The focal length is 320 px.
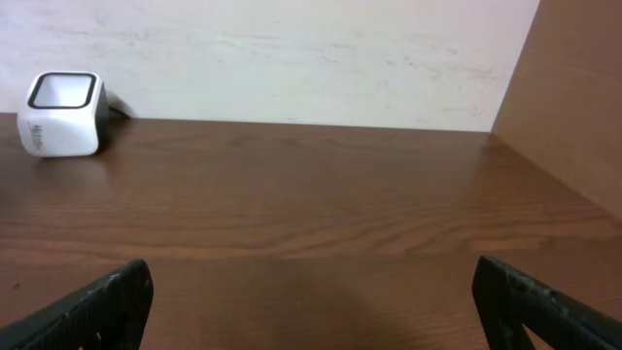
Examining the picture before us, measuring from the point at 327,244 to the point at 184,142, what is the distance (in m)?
0.30

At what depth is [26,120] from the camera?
1.311ft

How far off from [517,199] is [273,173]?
0.36m

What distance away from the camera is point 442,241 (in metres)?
0.36

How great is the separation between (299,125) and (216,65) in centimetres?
18.4

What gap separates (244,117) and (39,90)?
0.987 ft

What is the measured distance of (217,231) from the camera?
34.0 cm

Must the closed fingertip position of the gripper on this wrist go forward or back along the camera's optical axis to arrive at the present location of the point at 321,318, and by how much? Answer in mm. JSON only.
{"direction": "forward", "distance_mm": 168}

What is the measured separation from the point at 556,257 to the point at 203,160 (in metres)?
0.47

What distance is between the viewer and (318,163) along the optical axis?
48.9 cm

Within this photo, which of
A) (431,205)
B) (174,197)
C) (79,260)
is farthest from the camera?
(431,205)

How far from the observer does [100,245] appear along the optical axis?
0.31 m

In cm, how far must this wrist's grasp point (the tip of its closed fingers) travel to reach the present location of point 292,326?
18.3

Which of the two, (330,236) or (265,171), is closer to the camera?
(330,236)

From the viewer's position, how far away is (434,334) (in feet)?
0.85

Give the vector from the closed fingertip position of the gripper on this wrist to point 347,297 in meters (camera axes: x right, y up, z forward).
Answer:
(0.036, -0.076, 0.189)

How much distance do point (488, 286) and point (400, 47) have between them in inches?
21.81

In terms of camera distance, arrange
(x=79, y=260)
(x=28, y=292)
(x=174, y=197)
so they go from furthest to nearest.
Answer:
1. (x=174, y=197)
2. (x=79, y=260)
3. (x=28, y=292)

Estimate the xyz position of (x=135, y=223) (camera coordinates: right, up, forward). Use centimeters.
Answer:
(-18.6, -5.3, 33.8)

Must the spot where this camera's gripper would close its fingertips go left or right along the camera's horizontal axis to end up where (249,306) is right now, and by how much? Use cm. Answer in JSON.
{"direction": "left", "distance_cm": 5.0}

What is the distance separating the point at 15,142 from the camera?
455 mm

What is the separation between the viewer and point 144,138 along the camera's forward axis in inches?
19.94

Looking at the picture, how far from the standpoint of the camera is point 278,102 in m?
0.59

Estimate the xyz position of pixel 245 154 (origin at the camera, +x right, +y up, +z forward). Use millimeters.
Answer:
(-98, 31, 494)

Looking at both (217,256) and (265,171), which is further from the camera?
(265,171)

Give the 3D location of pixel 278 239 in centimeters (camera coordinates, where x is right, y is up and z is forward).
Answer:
(-3.2, -7.1, 33.8)

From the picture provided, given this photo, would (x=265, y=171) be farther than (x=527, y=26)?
No
